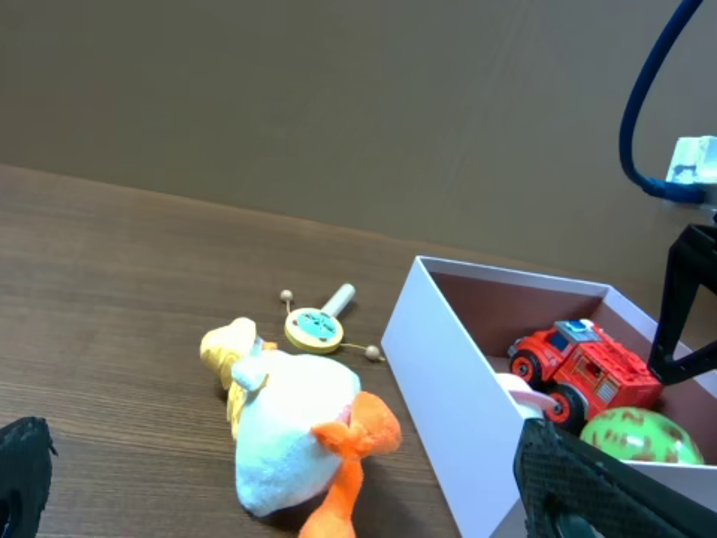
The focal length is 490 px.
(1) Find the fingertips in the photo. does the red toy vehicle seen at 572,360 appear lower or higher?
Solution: In the photo, the red toy vehicle seen at 572,360 appears higher than the fingertips.
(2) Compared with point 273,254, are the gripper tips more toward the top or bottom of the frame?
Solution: The gripper tips are nearer the bottom of the frame than point 273,254.
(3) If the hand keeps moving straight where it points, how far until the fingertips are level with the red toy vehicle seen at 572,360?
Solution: 23.7 centimetres in the pointing direction.
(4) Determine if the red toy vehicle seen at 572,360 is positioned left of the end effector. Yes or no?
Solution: No.
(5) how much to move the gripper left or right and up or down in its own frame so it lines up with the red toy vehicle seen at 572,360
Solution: The gripper should go 22.4 centimetres right and 15.8 centimetres down.
